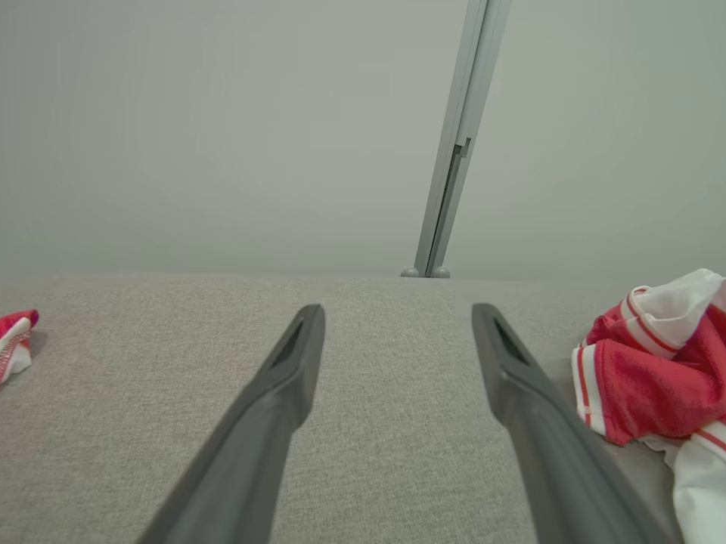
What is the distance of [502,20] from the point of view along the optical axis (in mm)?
559

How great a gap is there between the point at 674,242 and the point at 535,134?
497mm

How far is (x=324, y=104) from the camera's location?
1.904 feet

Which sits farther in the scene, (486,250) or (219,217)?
(486,250)

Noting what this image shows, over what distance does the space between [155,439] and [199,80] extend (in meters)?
0.50

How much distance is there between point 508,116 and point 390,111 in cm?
21.8

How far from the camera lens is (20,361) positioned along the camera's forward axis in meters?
0.25

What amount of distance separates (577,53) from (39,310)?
79.4 centimetres

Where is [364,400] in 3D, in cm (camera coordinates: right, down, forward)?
(0.1, 8.4, 24.9)

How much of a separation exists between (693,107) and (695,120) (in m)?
0.03

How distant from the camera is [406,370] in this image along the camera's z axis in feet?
0.91

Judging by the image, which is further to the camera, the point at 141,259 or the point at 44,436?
the point at 141,259

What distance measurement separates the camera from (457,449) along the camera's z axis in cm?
22.1

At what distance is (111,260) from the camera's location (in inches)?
25.60

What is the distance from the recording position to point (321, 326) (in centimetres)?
10.4

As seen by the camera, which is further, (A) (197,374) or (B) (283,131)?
(B) (283,131)

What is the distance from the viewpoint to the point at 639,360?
0.730ft

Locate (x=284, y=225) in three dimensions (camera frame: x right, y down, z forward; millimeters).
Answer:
(-134, -81, 667)

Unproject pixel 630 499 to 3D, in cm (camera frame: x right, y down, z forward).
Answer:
(3.9, 3.4, 5.1)

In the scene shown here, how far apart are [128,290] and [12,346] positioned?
11.5 cm

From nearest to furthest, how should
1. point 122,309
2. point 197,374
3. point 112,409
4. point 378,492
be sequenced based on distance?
1. point 378,492
2. point 112,409
3. point 197,374
4. point 122,309

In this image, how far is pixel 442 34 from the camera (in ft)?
1.81

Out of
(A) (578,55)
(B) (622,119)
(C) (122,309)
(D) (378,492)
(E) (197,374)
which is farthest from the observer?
(B) (622,119)
